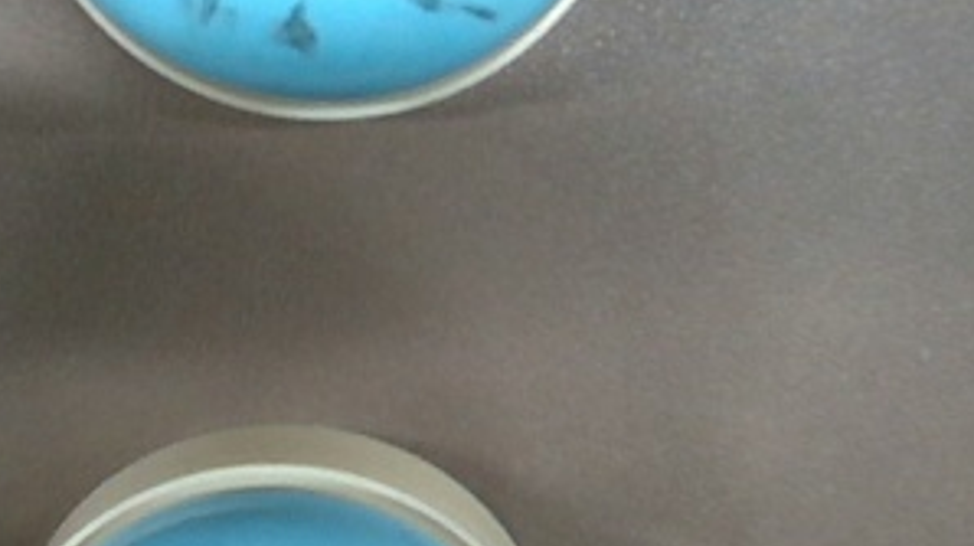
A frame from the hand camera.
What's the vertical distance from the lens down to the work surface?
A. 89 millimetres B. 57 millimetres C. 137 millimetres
C
